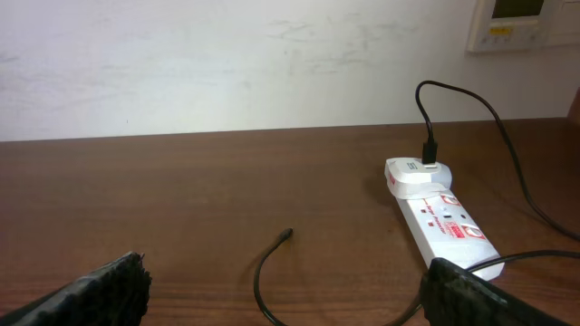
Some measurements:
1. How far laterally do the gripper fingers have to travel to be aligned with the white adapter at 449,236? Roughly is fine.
Right: 6 inches.
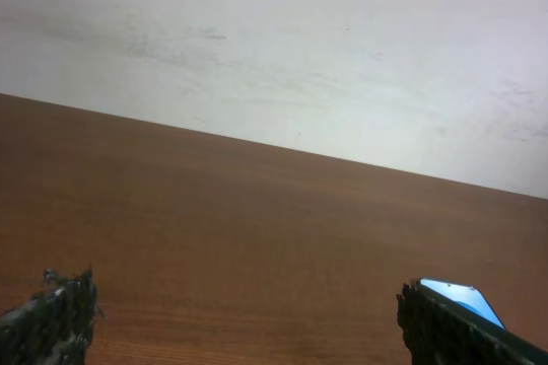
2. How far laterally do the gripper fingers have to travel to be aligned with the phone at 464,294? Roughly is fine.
Right: 9 inches.
